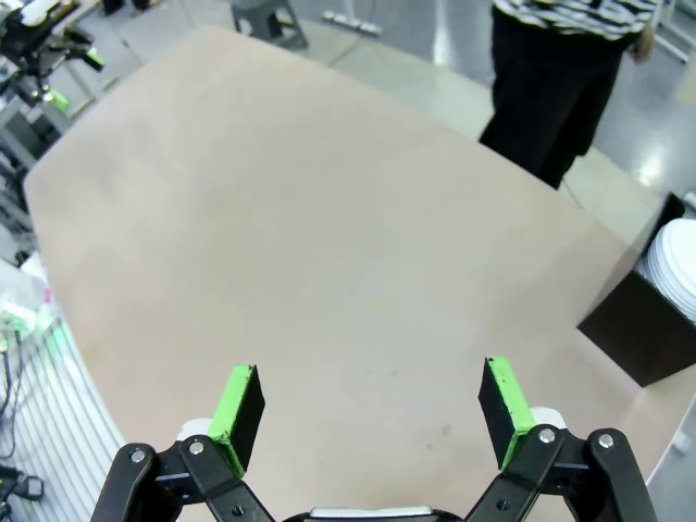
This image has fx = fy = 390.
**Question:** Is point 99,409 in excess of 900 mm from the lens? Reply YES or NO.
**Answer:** NO

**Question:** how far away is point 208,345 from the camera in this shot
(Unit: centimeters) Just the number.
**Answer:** 44.1

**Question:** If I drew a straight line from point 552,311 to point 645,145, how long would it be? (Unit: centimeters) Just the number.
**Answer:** 174.6

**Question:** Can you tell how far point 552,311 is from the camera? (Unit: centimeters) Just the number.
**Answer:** 38.9

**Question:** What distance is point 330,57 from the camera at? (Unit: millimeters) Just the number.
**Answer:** 1985

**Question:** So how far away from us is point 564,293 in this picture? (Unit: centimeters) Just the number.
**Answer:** 39.5

